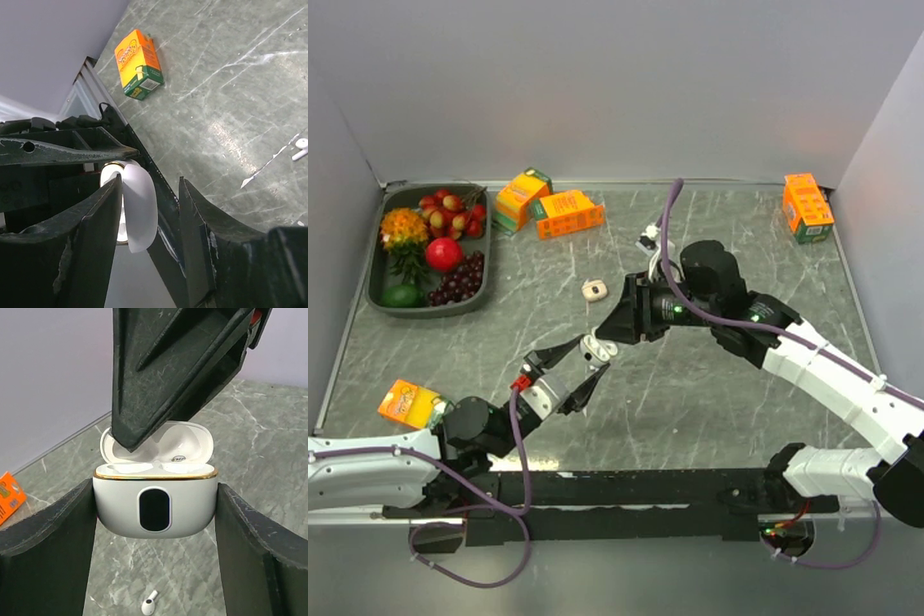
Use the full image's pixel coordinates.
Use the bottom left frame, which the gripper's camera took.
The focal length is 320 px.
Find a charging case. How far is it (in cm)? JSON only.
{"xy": [155, 515], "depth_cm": 13.0}
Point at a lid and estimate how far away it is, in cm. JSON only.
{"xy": [173, 440], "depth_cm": 15.4}
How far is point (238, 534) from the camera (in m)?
0.10
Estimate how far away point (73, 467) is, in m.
0.65
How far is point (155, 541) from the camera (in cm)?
44.3
